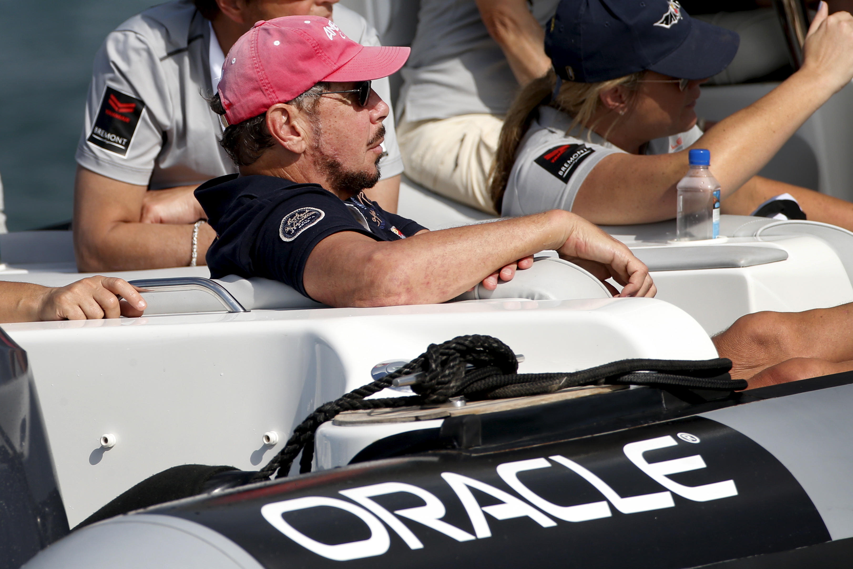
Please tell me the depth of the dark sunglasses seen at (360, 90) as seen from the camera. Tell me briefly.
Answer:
Depth: 182 cm.
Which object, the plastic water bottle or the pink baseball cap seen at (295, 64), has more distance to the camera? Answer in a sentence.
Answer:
It would be the plastic water bottle.
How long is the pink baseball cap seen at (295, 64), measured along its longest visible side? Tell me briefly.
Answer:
27 cm.
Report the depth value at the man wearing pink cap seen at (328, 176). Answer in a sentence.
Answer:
I'd say 182 cm.
